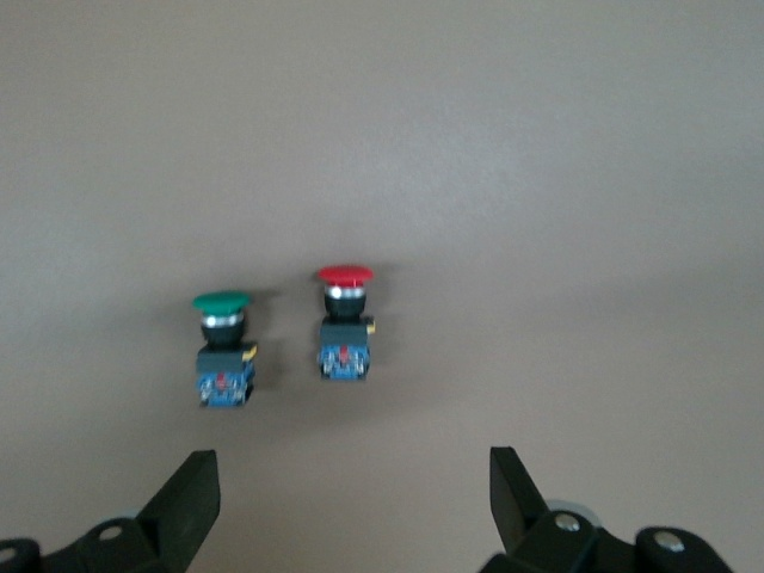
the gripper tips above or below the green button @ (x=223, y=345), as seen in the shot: below
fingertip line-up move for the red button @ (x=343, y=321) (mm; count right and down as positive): (-17, -17)
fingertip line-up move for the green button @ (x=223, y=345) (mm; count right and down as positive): (-102, 0)
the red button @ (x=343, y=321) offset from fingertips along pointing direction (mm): 169
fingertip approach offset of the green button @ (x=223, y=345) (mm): 166
